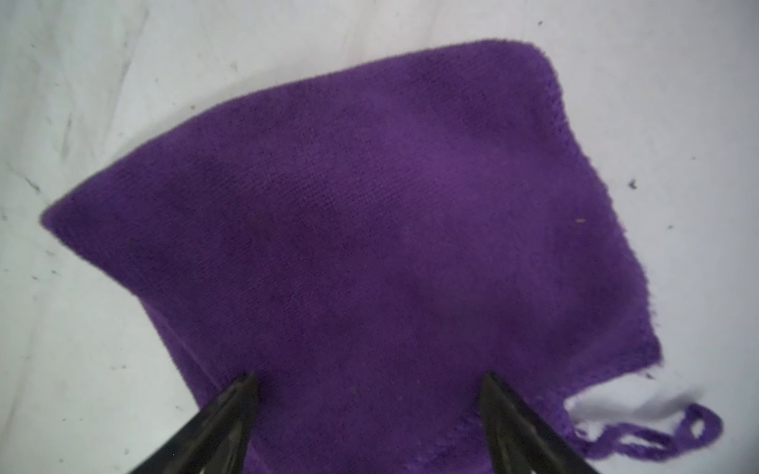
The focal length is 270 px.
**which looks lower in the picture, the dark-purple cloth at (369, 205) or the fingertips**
the fingertips

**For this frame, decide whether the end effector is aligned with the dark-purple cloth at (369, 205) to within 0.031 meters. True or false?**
false

